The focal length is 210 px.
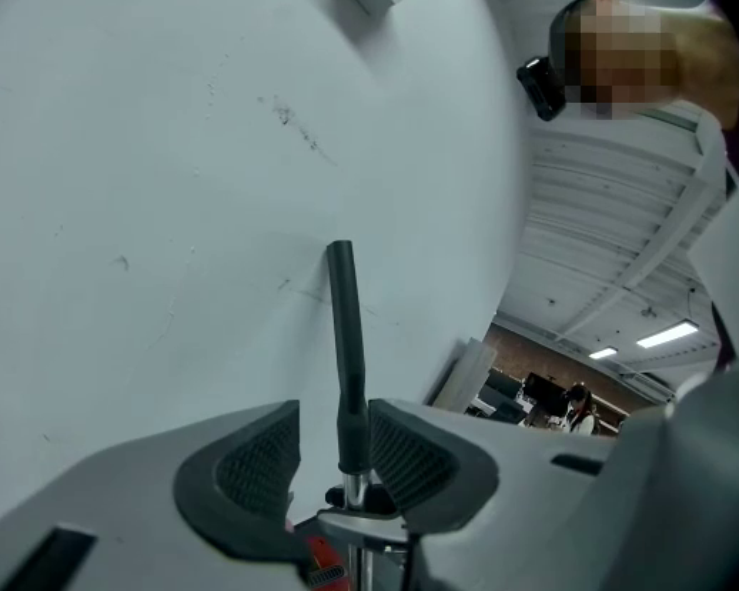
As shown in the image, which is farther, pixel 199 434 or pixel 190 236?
pixel 190 236

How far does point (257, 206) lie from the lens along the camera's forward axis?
7.12 inches

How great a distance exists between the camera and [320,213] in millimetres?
239

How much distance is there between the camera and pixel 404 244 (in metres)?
0.390

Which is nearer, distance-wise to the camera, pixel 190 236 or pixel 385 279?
pixel 190 236

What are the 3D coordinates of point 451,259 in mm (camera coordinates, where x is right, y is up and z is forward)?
(228, 100, 587)

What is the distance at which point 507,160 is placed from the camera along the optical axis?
815mm

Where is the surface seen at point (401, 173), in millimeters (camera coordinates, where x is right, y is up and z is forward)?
(55, 194, 322)

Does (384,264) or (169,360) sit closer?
(169,360)

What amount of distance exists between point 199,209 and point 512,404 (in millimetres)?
4005

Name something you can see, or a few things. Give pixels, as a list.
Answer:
- nozzle (341,331)

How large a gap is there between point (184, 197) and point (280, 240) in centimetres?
10.2

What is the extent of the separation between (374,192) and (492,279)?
113.5cm

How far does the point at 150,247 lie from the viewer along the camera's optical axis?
119 millimetres

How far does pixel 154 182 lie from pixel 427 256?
0.467m

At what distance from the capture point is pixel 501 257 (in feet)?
4.001

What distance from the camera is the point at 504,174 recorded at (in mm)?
822

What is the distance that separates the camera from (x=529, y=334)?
18.096ft
